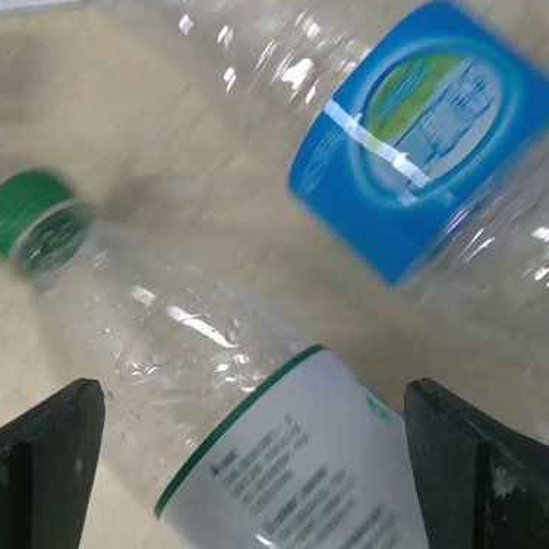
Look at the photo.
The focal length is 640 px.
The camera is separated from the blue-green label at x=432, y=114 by 13.7 cm.
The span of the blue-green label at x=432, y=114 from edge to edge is 3.7 cm.
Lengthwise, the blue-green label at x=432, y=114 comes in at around 5.4 cm.
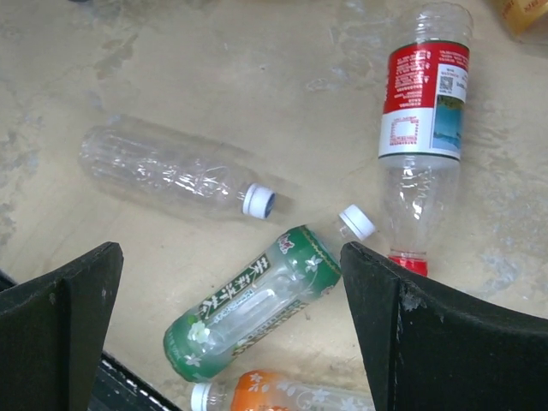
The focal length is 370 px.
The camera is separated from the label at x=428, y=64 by 28.4 cm.
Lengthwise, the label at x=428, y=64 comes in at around 8.8 cm.
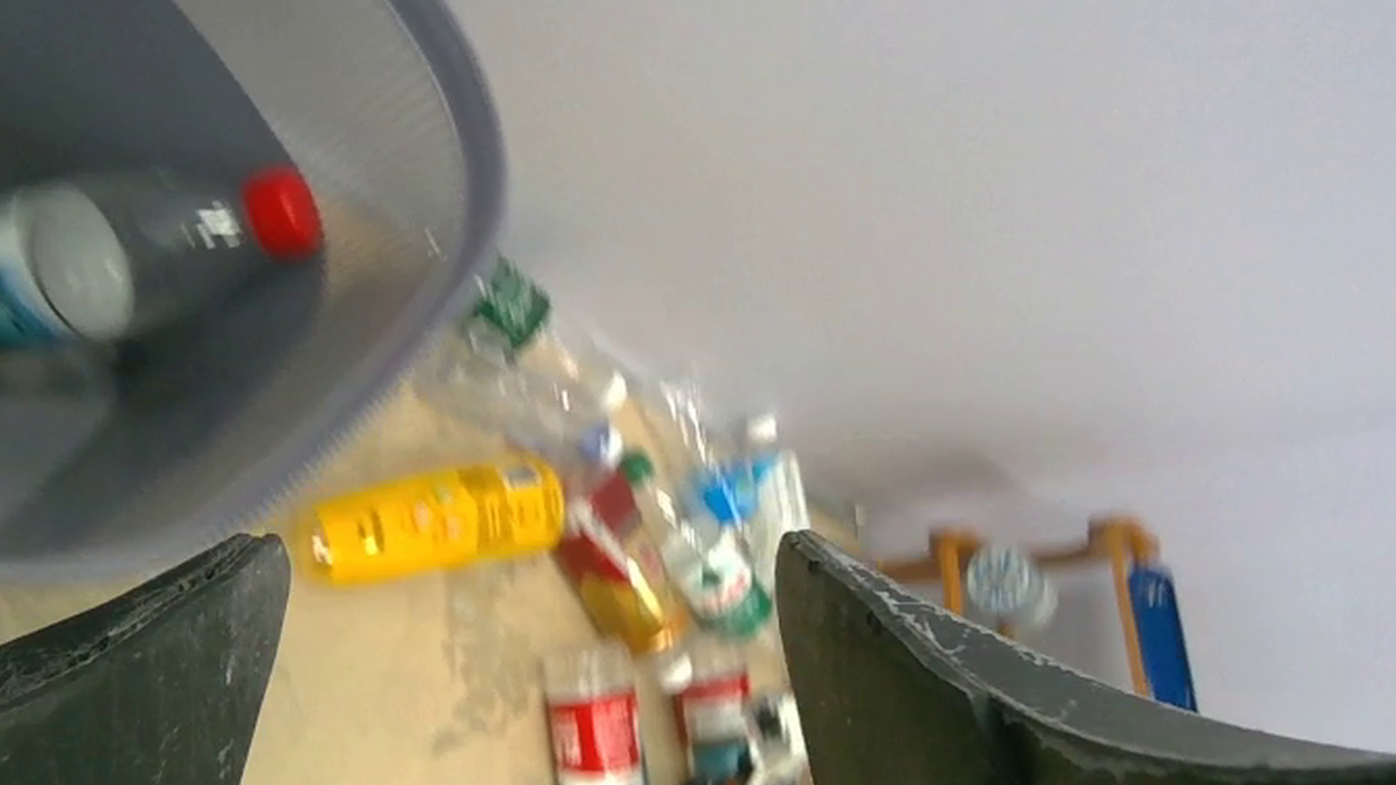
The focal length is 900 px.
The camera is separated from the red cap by 36.0 cm.
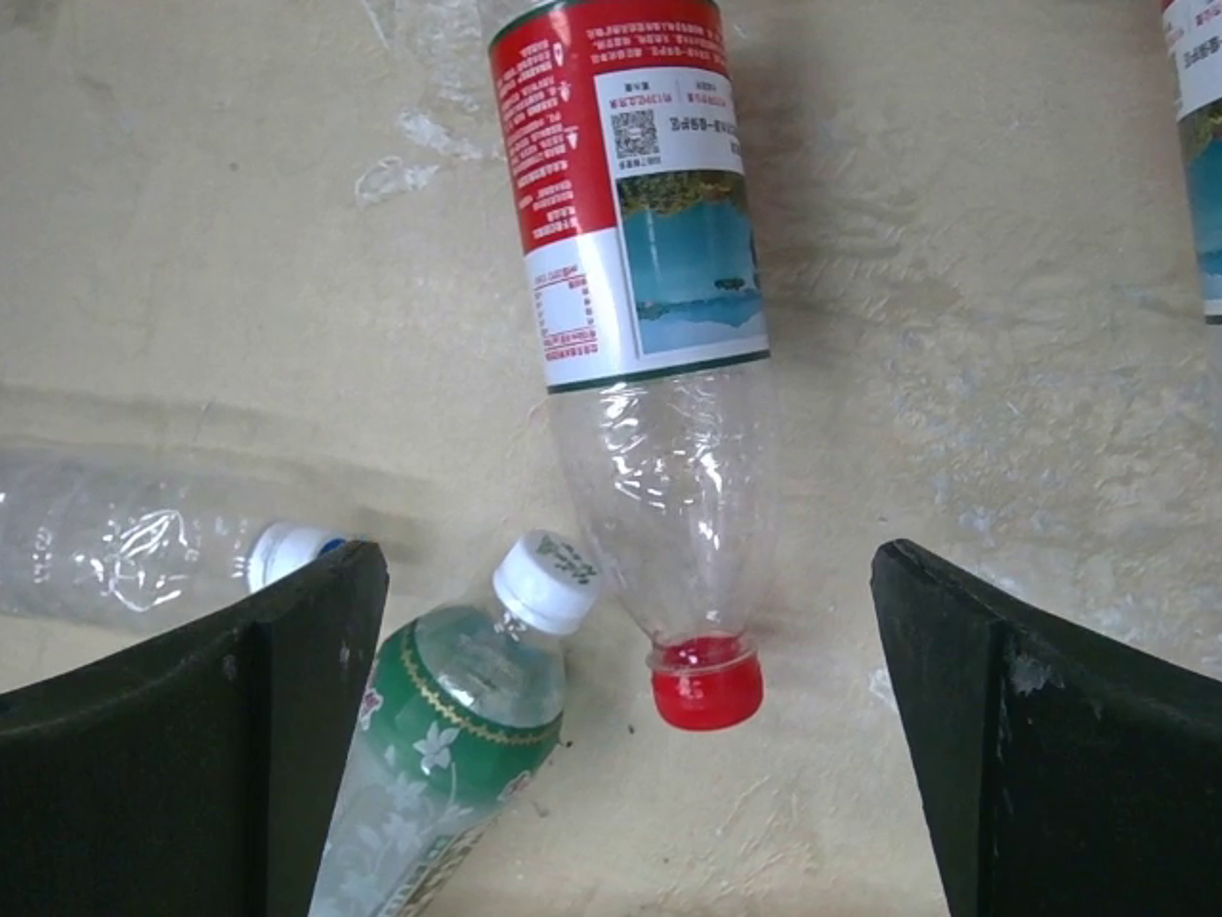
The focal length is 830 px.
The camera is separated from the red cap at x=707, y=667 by 22.8 cm.
